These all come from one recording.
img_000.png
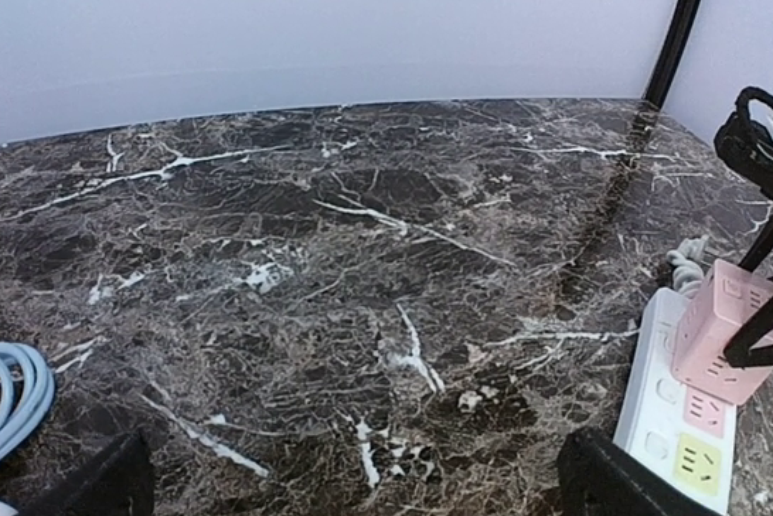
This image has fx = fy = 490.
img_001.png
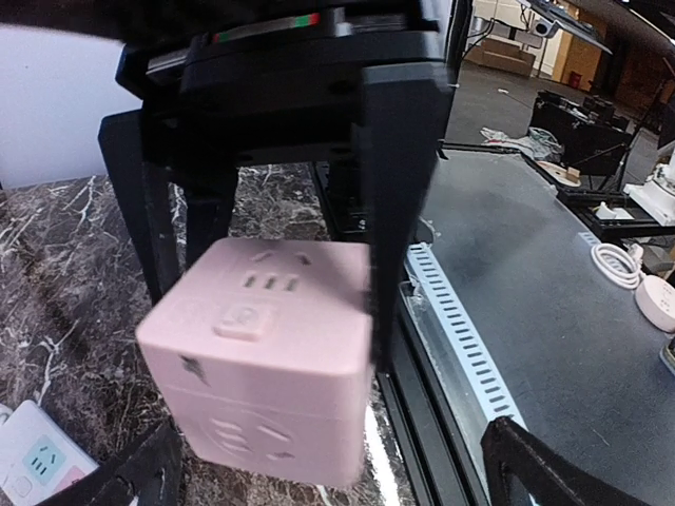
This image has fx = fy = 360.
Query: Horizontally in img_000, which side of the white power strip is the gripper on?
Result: left
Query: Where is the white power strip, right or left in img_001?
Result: left
